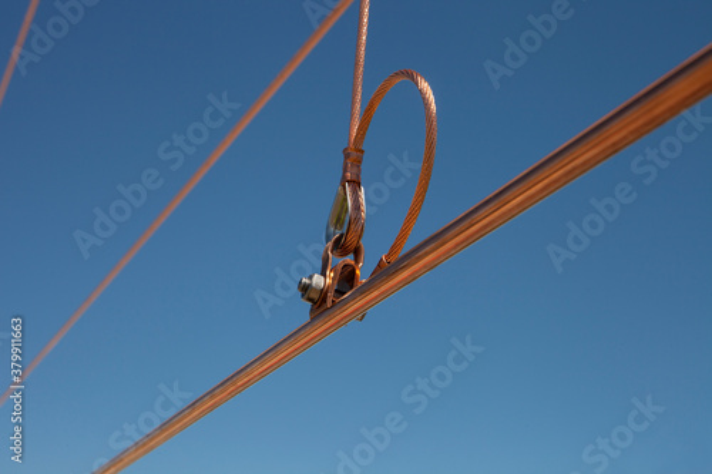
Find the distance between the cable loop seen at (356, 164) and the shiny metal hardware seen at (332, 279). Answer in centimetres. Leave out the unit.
7.5

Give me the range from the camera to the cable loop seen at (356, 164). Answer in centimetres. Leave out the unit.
64.7

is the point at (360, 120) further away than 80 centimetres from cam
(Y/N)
N

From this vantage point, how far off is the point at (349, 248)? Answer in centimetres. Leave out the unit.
62.7

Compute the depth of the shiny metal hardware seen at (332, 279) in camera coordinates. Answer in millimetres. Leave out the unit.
602

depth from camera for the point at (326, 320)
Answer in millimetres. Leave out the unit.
583

